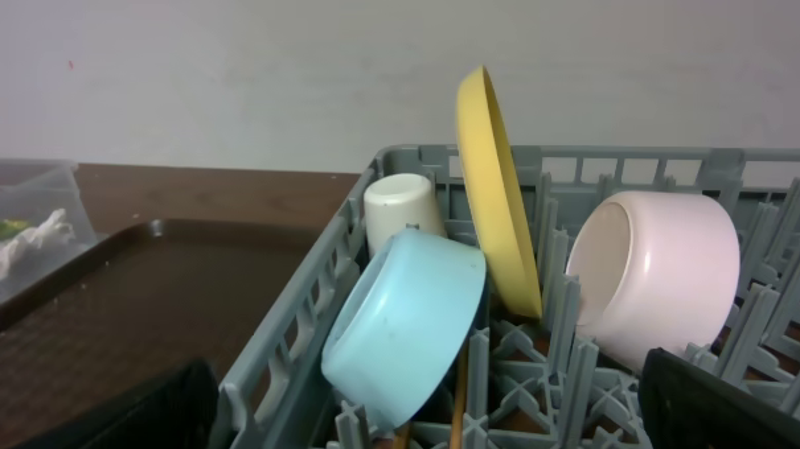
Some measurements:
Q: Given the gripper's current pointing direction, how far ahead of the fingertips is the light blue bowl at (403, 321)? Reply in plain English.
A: Around 9.6 centimetres forward.
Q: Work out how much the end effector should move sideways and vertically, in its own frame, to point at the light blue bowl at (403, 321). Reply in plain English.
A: You'd move 0.8 centimetres left and 5.2 centimetres down.
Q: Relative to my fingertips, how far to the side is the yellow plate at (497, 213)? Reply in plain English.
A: About 4.2 centimetres right, I think.
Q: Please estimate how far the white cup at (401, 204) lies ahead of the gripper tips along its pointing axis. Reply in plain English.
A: That'd be 23.5 centimetres.
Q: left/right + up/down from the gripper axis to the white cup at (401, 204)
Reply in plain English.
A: Move the gripper 1.5 centimetres left and 4.5 centimetres down.
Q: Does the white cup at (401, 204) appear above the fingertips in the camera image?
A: Yes.
